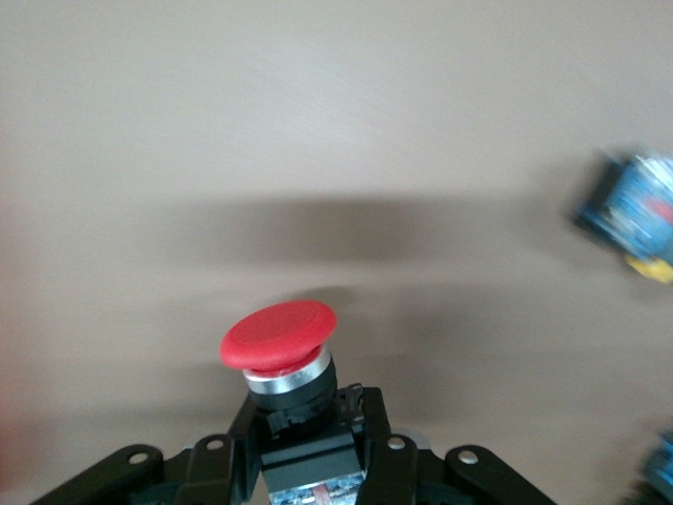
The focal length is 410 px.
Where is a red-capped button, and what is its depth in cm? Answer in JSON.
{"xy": [274, 339], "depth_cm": 12.6}
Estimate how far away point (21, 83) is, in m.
0.165
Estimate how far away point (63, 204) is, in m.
0.175
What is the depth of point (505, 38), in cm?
16.5
